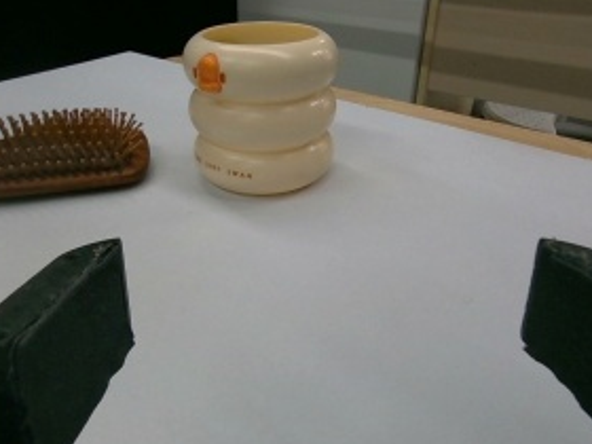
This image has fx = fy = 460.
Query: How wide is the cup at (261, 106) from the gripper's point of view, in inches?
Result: 3.8 inches
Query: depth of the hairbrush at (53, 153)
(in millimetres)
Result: 325 millimetres
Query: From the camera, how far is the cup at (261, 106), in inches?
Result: 11.2 inches
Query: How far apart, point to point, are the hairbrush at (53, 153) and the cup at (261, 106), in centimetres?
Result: 15.6 centimetres
